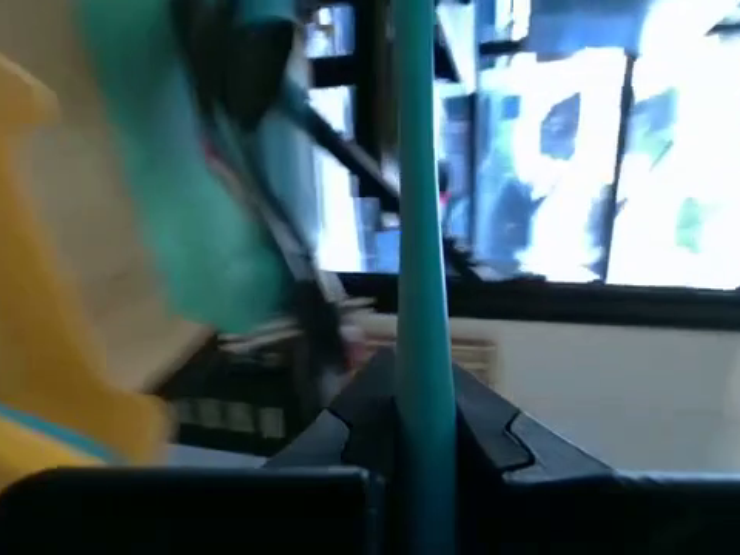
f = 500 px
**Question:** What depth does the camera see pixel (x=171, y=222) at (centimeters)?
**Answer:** ~35.6 centimeters.

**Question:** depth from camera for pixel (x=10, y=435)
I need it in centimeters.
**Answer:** ~20.2 centimeters.

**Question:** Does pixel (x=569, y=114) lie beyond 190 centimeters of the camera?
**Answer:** Yep.

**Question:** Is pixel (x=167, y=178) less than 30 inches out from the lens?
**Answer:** Yep.

